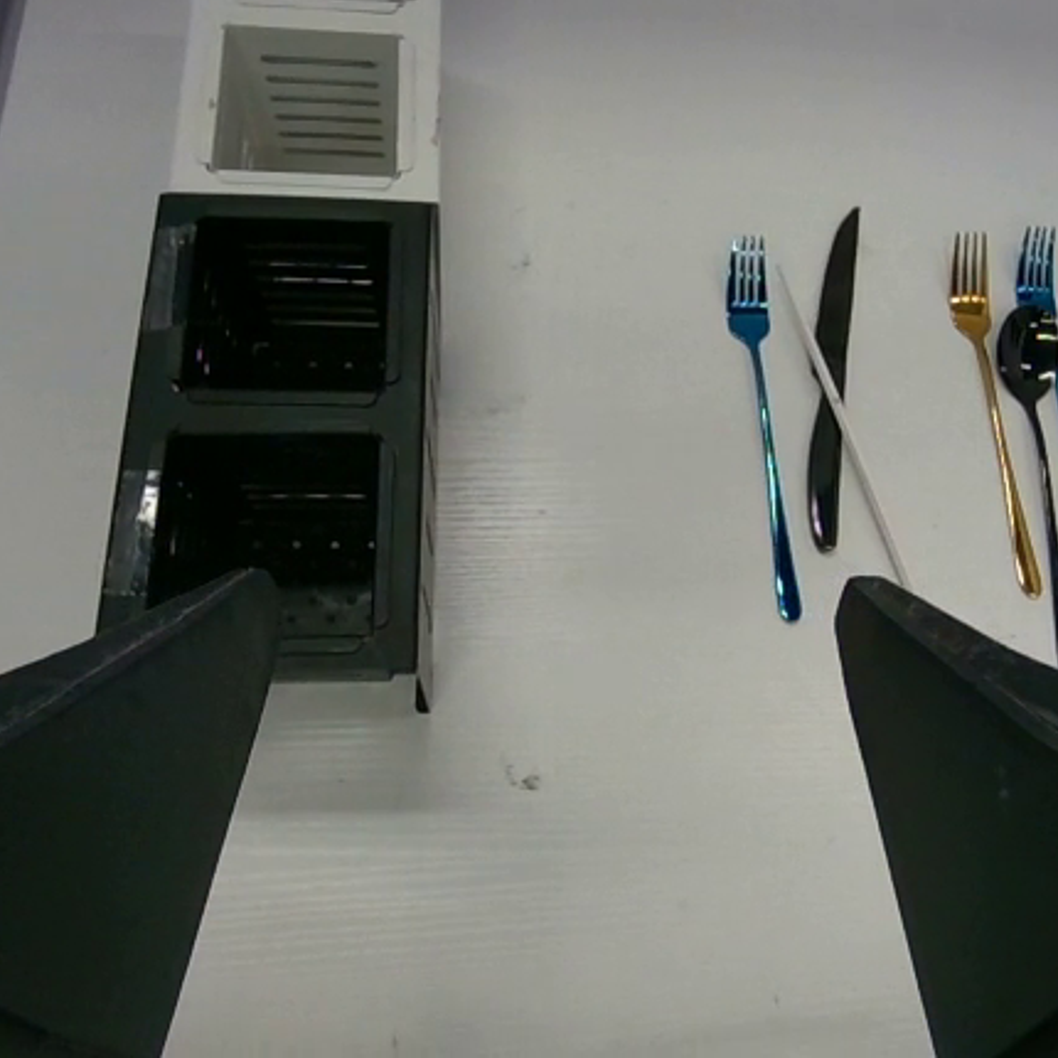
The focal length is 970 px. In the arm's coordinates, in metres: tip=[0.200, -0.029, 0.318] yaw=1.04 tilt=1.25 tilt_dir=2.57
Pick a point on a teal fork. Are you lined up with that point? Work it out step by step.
Teal fork: at (746, 259)
Going straight down, the gripper lands at: (493, 757)
Offset right in the picture ≈ 0.131 m
Offset up in the picture ≈ 0.271 m
Picture right, in the arm's axes = (cos(yaw), sin(yaw)) = (cos(1.04), sin(1.04)) = (0.506, 0.862)
Picture up, in the arm's axes = (-sin(yaw), cos(yaw)) = (-0.862, 0.506)
Move = offset right × picture right + offset up × picture up = 0.131 × (0.506, 0.862) + 0.271 × (-0.862, 0.506) = (-0.167, 0.250) m
Target = tip + move = (0.200, -0.029) + (-0.167, 0.250) = (0.033, 0.221) m
Distance to move = √((-0.167)² + 0.250²) = 0.301 m
Lined up (within 0.02 m)? 0.301 ≥ 0.02, so no
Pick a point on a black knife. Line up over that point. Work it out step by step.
Black knife: at (835, 308)
Going straight down, the gripper lands at: (493, 757)
Offset right in the picture ≈ 0.181 m
Offset up in the picture ≈ 0.245 m
Picture right, in the arm's axes = (cos(yaw), sin(yaw)) = (cos(1.04), sin(1.04)) = (0.506, 0.862)
Picture up, in the arm's axes = (-sin(yaw), cos(yaw)) = (-0.862, 0.506)
Move = offset right × picture right + offset up × picture up = 0.181 × (0.506, 0.862) + 0.245 × (-0.862, 0.506) = (-0.120, 0.280) m
Target = tip + move = (0.200, -0.029) + (-0.120, 0.280) = (0.080, 0.251) m
Distance to move = √((-0.120)² + 0.280²) = 0.305 m
Lined up to begin with (within 0.02 m)? 0.305 ≥ 0.02, so no
